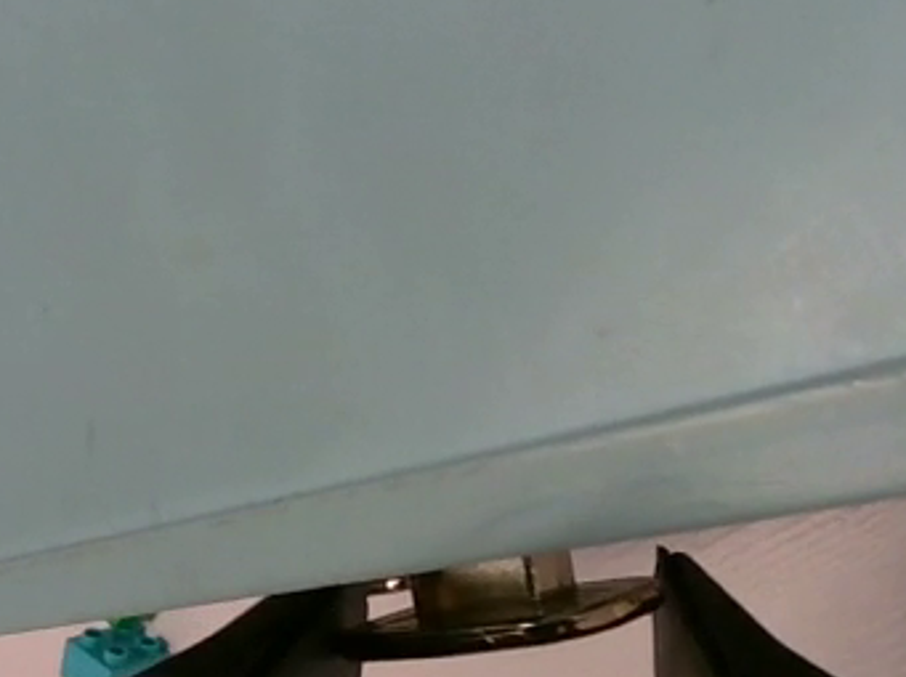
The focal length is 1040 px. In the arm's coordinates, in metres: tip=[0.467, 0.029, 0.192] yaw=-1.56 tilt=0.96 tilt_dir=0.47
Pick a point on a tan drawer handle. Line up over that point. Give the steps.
Tan drawer handle: pixel (500, 598)
Spot straight below the gripper: (509, 577)
Gap right in the image ~ 0.014 m
Gap up in the image ~ 0.003 m
Image right, in the arm's axes = (cos(yaw), sin(yaw)) = (cos(-1.56), sin(-1.56)) = (0.011, -1.000)
Image up, in the arm's axes = (-sin(yaw), cos(yaw)) = (1.000, 0.011)
Move = gap right * image right + gap up * image up = 0.014 * (0.011, -1.000) + 0.003 * (1.000, 0.011) = (0.003, -0.014) m
Goal = tip + move = (0.467, 0.029) + (0.003, -0.014) = (0.470, 0.015) m
Distance to move = sqrt(0.003**2 + (-0.014)**2) = 0.014 m
Lined up before the move (within 0.02 m)? 0.014 < 0.02, so yes
